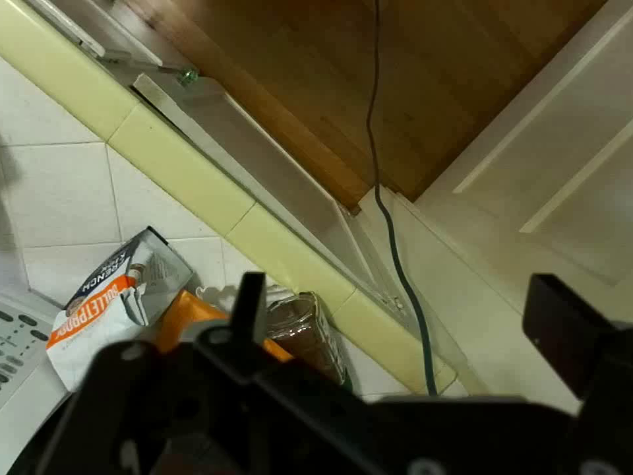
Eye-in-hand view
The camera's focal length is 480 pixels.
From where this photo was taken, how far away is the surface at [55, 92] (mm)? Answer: 476 mm
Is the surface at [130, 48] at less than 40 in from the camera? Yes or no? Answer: yes
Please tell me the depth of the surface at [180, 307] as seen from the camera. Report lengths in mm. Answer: 493 mm
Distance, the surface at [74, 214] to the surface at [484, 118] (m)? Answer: 1.280 m
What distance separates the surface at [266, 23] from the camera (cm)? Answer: 135.9 cm
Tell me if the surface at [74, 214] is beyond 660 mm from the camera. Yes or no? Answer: no
